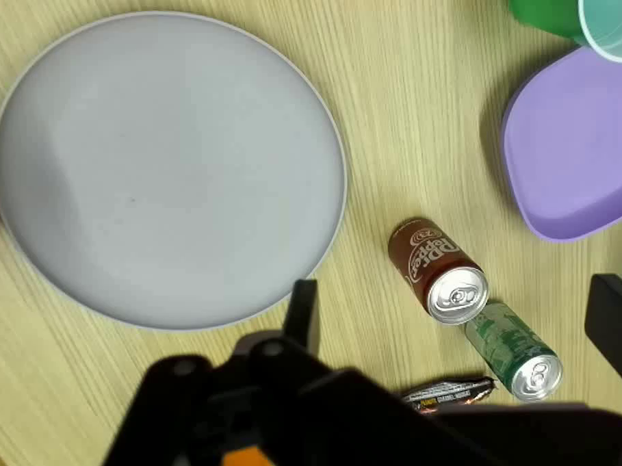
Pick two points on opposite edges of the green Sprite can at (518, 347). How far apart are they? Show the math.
True span ≈ 5.3 cm
Endpoints: (494, 373), (533, 333)
Span in the image = sqrt((533 - 494)^2 + (373 - 333)^2) = 56 px
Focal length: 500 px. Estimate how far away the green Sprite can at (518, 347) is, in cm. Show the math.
Distance = focal length * true span / span in the image = 500 * 5.3 / 56 = 47.3 cm
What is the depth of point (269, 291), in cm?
46.9
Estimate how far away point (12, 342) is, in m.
0.442
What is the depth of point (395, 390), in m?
0.572
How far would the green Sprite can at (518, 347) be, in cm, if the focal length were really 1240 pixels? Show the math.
Distance = focal length * true span / span in the image = 1240 * 5.3 / 56 = 117.4 cm
